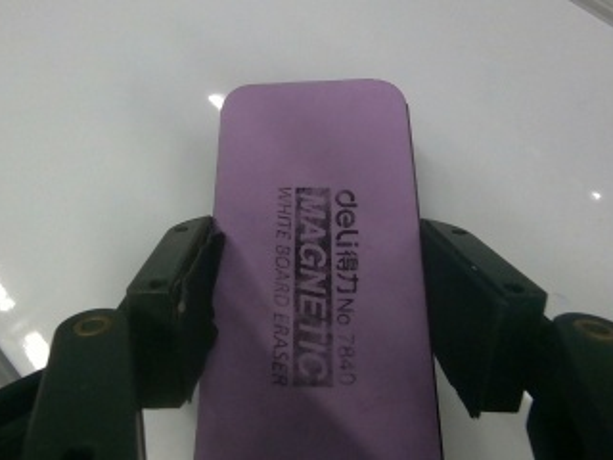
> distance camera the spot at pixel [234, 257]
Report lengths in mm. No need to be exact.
around 88 mm
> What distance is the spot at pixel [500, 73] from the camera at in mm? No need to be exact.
around 158 mm
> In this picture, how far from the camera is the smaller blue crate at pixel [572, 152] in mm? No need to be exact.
not in frame
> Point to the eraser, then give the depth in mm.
[313, 238], 88 mm
